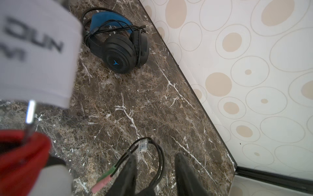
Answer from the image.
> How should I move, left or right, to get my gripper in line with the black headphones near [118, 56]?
Going by the photo, left.
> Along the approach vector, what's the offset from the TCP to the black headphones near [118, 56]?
Around 24.4 centimetres forward.
